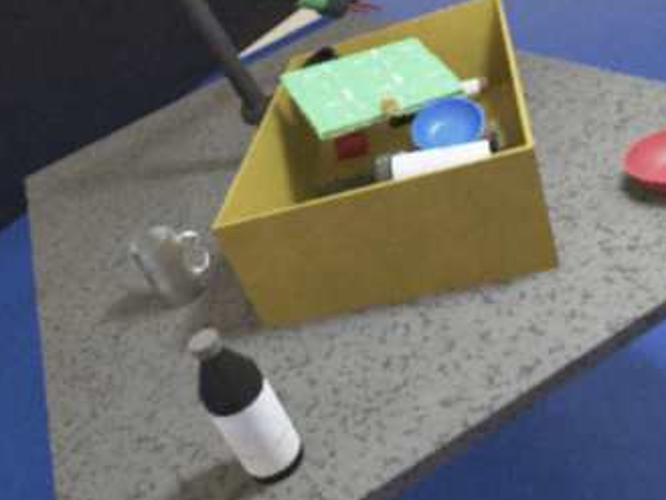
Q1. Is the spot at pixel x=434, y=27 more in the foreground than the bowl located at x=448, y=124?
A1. No

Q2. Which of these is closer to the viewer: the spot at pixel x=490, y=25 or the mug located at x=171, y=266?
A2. The mug located at x=171, y=266

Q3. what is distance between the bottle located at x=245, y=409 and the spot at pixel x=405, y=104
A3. 23.1 in

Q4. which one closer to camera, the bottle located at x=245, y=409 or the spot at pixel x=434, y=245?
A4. The bottle located at x=245, y=409

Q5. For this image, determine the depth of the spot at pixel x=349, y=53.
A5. 53.0 in

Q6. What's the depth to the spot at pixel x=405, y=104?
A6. 42.6 in

